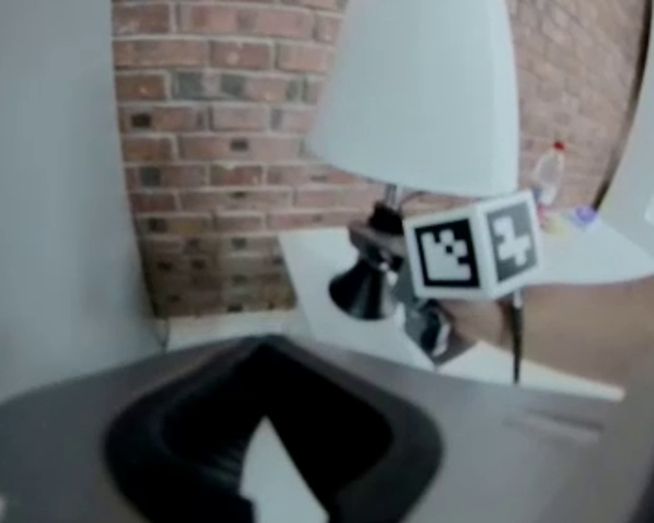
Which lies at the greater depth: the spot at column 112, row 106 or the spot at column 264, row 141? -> The spot at column 264, row 141.
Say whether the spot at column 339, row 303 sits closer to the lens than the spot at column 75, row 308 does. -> Nope.
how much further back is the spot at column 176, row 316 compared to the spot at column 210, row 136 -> Approx. 274 millimeters.
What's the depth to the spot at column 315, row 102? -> Approx. 475 millimeters.
